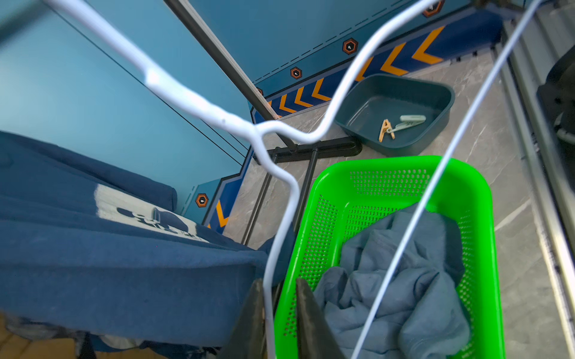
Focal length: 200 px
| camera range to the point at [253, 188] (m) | 0.716 |
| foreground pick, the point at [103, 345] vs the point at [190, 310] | point at [190, 310] |
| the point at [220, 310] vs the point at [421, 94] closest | point at [220, 310] |
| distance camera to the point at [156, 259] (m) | 0.140 |
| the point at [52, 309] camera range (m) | 0.121 |
